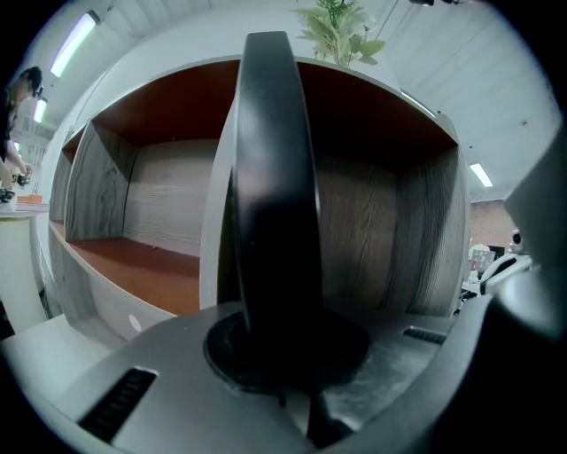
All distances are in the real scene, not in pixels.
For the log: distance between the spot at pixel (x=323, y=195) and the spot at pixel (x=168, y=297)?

22.0 cm

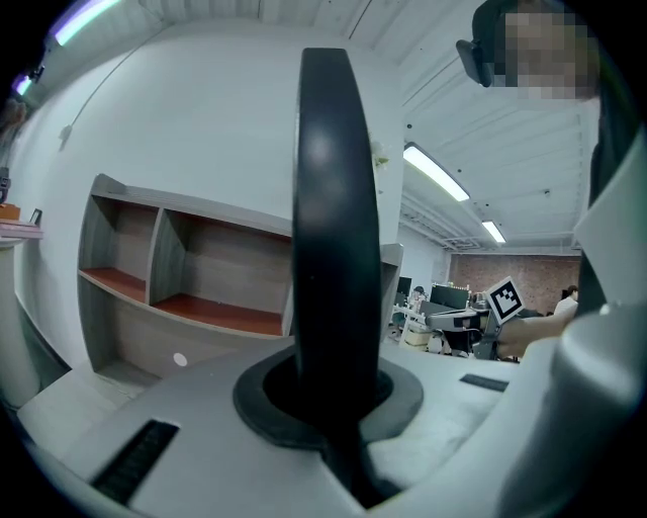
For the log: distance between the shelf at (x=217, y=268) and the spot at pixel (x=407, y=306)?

308.2 cm

